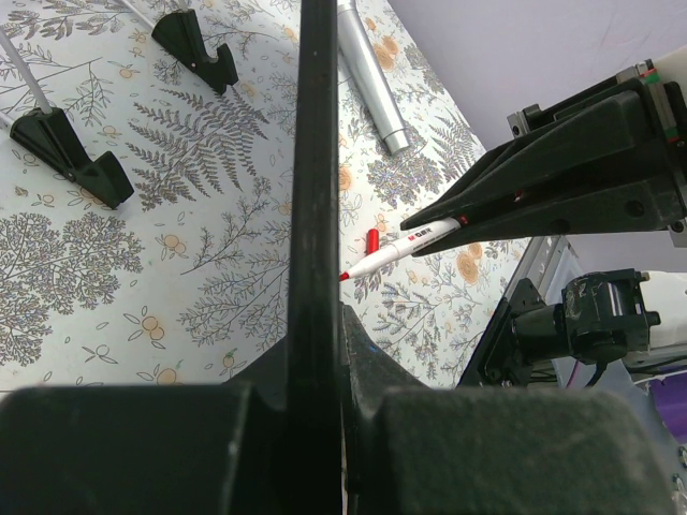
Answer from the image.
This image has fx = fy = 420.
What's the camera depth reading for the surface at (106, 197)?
10.5 in
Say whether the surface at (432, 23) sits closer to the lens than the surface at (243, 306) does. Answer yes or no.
No
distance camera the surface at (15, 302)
9.0 in
